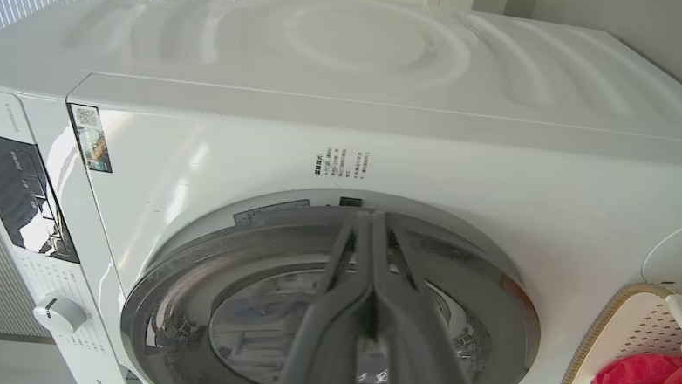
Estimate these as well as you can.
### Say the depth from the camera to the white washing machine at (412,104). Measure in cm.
~40.4 centimetres

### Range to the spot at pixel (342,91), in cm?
~40.9 centimetres

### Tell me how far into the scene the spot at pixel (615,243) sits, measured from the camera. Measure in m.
~0.435 metres

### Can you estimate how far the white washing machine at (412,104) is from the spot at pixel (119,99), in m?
~0.259 metres

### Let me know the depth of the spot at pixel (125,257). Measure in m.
~0.472 metres

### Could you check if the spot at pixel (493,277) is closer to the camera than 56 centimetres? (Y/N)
Y

